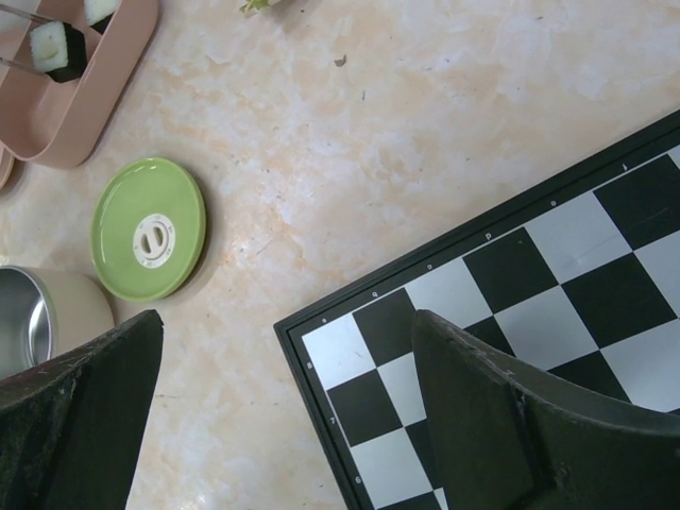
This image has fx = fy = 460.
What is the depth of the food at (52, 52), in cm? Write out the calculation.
True size: about 4.8 cm
Edge pixels: (32, 56), (85, 47)
Size in the image = sqrt((85 - 32)^2 + (56 - 47)^2) = 54 px
Distance = focal length * true size / size in the image = 460 * 4.8 / 54 = 40.9 cm
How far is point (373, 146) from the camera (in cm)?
30.4
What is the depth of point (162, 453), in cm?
35.0
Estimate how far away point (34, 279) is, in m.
0.335
